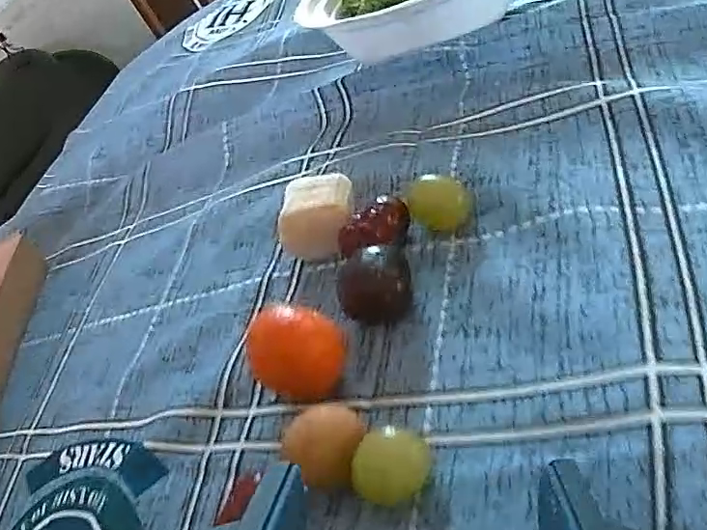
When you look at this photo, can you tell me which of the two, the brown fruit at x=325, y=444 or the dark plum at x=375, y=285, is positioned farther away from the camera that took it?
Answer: the dark plum
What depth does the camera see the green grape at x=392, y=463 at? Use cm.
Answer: 15.7 cm
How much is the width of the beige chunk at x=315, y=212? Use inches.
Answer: 1.1 in
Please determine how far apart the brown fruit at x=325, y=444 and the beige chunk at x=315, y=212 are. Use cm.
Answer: 10.6 cm
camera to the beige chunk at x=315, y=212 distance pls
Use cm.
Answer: 23.4 cm
